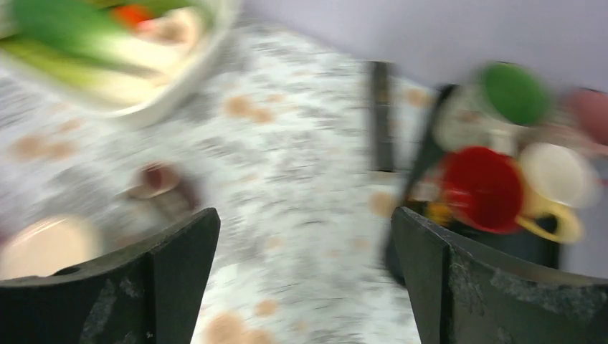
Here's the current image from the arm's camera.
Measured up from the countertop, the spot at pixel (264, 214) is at 0.0 cm.
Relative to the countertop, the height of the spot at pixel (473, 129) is 6.3 cm.
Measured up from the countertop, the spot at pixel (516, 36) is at 13.1 cm.
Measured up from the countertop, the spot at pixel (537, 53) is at 12.0 cm.
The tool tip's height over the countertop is 27.2 cm.
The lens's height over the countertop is 41.7 cm.
